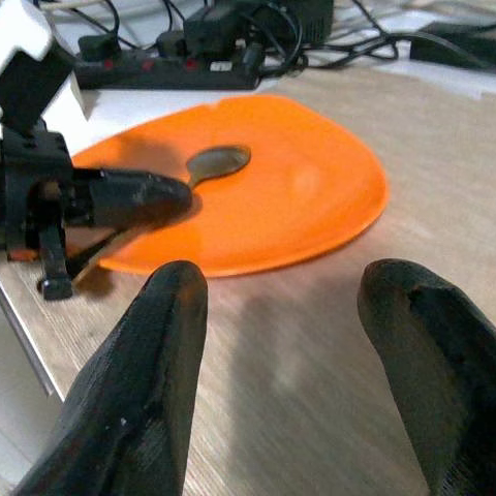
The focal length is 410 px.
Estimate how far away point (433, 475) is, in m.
0.073
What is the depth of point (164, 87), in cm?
47.1
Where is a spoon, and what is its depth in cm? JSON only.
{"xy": [218, 160], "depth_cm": 30.1}
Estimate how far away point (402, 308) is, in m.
0.079
